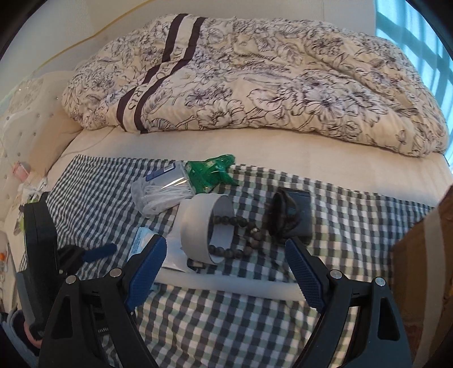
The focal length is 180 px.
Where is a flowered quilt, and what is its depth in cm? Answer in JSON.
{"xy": [184, 72], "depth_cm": 45.5}
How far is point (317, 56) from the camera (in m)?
0.357
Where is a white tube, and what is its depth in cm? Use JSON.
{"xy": [276, 290], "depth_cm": 16.6}
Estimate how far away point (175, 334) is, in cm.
15.0
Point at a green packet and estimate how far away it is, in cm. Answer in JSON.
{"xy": [206, 174], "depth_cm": 25.1}
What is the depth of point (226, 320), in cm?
15.9
